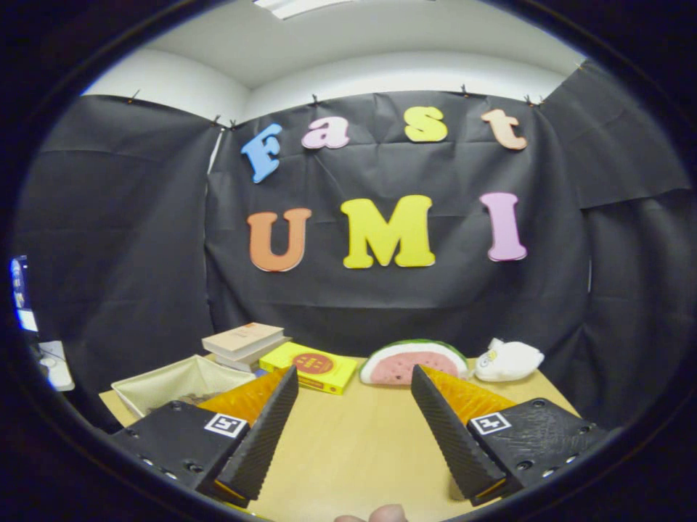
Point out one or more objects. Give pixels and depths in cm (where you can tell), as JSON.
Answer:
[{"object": "watermelon-slice plush", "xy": [413, 361]}, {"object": "white plush", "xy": [507, 361], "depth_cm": 45.5}, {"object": "black cloth wall", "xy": [398, 296], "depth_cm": 87.4}, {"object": "yellow box", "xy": [310, 367], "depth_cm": 59.7}, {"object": "beige fabric basket", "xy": [179, 380]}, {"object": "light wooden table", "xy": [362, 441]}]

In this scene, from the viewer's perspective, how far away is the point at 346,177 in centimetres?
94.8

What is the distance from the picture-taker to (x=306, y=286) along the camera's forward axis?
0.975 metres

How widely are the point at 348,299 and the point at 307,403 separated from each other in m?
0.515

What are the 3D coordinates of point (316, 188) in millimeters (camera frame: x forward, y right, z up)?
(992, -143, 372)

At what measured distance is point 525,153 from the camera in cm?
71.0

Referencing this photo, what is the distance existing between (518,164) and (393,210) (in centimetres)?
63.9

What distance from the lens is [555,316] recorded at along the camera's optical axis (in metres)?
0.663

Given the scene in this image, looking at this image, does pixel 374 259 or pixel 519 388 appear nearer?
pixel 519 388

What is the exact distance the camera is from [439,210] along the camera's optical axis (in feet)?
2.777

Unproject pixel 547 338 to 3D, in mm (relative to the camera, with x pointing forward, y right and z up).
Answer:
(666, 850, -384)

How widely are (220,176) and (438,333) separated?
1401mm

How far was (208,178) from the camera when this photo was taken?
108.6cm

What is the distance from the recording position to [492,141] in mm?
761

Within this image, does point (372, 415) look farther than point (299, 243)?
No

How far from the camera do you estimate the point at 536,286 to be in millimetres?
714

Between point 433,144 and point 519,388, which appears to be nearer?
point 519,388

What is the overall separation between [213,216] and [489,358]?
1.392 metres
